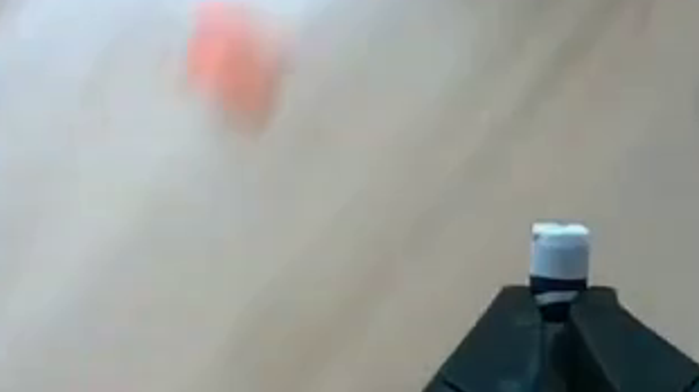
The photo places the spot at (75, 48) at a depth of 23 cm.
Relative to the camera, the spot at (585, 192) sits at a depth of 16 cm.
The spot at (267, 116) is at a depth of 20 cm.
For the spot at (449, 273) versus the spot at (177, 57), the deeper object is the spot at (177, 57).
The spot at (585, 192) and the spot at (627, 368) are 9 cm apart.
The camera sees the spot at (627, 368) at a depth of 7 cm.
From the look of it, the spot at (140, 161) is 21 cm from the camera.
